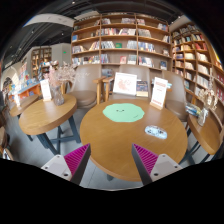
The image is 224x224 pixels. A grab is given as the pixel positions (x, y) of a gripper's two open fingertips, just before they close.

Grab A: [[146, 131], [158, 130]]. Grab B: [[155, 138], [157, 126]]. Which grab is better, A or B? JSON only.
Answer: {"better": "B", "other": "too_narrow"}

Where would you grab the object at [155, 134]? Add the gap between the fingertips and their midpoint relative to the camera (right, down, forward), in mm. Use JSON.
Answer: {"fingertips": [[155, 136], [158, 126]], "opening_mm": 85, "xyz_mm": [212, 92, 371]}

